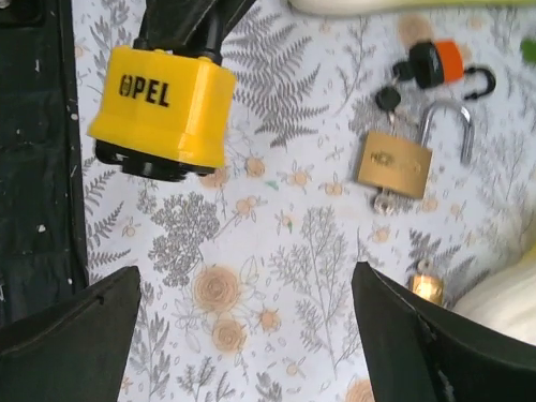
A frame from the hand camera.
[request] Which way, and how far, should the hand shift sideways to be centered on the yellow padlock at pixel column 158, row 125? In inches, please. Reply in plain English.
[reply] Seen from the wrist camera, the yellow padlock at pixel column 158, row 125 is offset from the fingertips by 1.2in left.
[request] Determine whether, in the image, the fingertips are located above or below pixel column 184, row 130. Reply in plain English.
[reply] The fingertips appear below pixel column 184, row 130 in the image.
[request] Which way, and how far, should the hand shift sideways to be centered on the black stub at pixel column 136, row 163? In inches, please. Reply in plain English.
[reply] Seen from the wrist camera, the black stub at pixel column 136, row 163 is offset from the fingertips by 1.6in left.
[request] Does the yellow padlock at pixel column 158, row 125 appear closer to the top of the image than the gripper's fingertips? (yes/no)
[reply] Yes.
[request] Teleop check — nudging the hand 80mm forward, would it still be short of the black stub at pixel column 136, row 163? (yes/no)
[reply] no
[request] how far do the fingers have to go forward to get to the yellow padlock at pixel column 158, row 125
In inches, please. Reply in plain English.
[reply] Ignoring sideways offset, the yellow padlock at pixel column 158, row 125 is ahead of the fingertips along the gripper's pointing direction by 1.3in.
